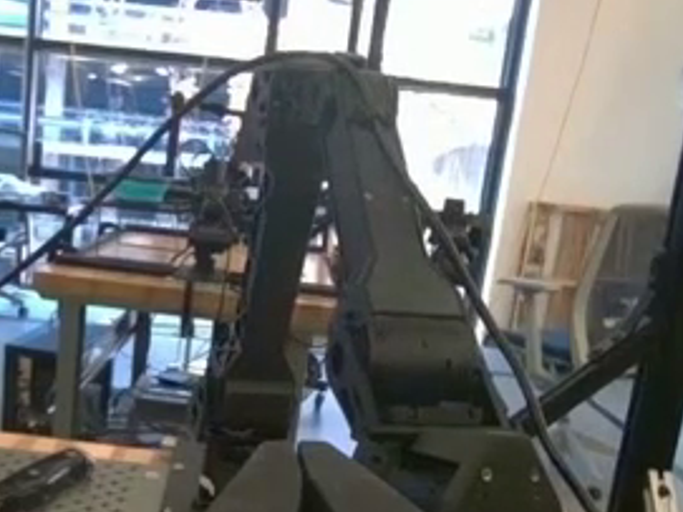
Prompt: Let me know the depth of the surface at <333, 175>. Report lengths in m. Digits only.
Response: 0.50

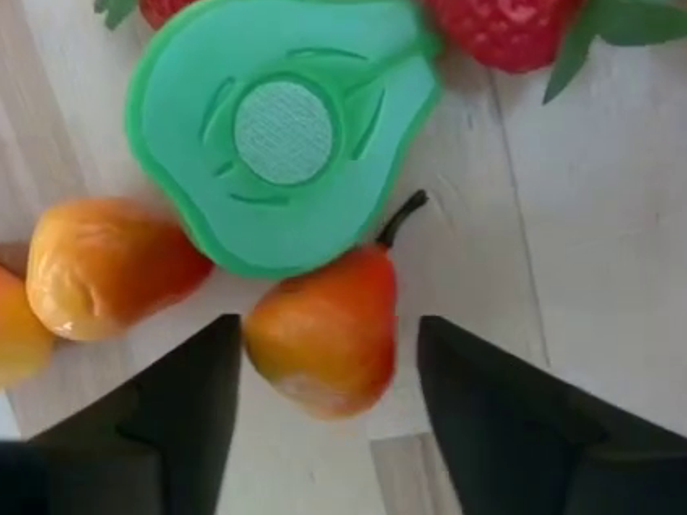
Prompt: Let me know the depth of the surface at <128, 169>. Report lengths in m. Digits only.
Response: 0.12

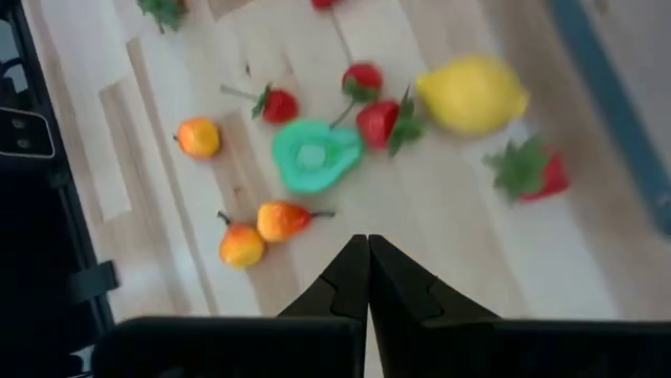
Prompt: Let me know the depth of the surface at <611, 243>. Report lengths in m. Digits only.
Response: 0.20

